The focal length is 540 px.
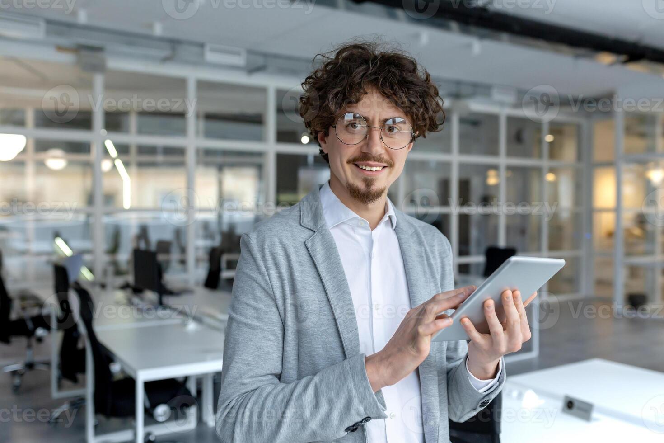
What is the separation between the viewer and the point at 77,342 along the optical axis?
4492 mm

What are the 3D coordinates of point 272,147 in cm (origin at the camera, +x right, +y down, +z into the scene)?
(-81, -101, 741)

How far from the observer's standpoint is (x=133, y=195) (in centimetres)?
658

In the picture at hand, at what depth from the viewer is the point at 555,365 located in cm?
571

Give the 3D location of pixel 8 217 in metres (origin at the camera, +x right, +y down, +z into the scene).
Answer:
(-3.73, -0.05, 6.26)

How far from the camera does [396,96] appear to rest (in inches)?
49.3

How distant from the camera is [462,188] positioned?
9.30m

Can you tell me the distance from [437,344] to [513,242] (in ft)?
29.8

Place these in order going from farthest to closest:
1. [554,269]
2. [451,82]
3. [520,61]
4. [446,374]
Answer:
[451,82] → [520,61] → [446,374] → [554,269]

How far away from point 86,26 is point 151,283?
9.70ft

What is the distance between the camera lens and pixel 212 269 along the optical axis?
240 inches

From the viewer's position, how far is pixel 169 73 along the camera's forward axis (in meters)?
6.68

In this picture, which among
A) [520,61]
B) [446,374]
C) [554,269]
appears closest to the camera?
[554,269]

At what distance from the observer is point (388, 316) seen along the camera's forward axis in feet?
4.27

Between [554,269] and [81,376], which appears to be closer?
[554,269]

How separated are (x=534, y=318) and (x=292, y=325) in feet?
18.1

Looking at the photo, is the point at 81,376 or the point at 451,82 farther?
the point at 451,82

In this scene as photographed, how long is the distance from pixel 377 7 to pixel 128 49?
2754 mm

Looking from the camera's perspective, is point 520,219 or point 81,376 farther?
point 520,219

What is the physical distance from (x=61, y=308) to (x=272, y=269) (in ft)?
13.8

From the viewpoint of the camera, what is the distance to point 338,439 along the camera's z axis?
1183 mm

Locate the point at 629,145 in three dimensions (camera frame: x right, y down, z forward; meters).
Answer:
(4.93, -1.26, 8.99)

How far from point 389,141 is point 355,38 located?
37 cm
